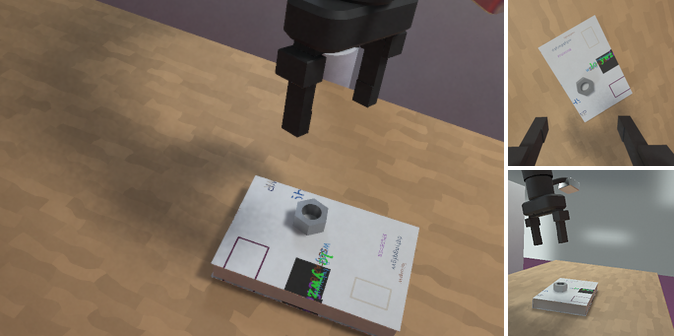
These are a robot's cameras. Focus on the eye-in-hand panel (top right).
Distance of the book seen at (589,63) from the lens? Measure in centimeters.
27.2 cm
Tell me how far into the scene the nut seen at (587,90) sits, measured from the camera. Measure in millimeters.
271 mm
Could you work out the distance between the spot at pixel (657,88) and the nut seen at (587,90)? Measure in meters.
0.193 m
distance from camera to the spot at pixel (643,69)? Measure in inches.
13.0 in
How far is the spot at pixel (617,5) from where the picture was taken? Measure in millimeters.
287 mm
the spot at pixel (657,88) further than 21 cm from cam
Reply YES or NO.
YES
